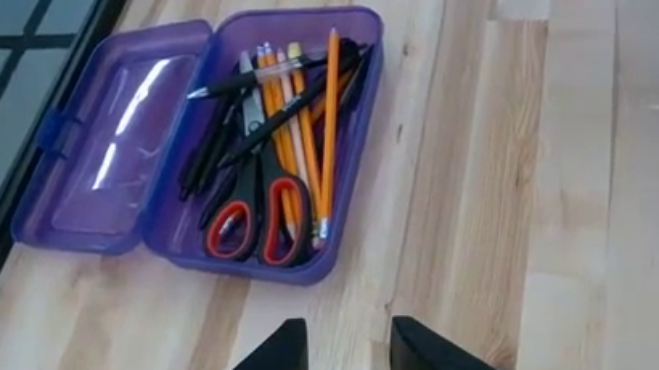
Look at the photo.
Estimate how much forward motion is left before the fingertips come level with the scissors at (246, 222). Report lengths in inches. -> 10.0 in or so.
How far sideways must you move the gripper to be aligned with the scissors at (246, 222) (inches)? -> From here, 2.1 in left.
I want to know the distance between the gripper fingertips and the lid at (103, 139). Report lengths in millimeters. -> Around 412 mm to the lid at (103, 139).
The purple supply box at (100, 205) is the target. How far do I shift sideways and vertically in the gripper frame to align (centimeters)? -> It's 17.9 cm left and 5.4 cm down in the gripper's frame.
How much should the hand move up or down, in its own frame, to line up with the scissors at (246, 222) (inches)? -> The up/down offset of the scissors at (246, 222) from the tool axis, in the tool frame, is 2.0 in down.
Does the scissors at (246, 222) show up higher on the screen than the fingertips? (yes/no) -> Yes.
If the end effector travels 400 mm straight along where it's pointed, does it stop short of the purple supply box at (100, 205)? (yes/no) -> no
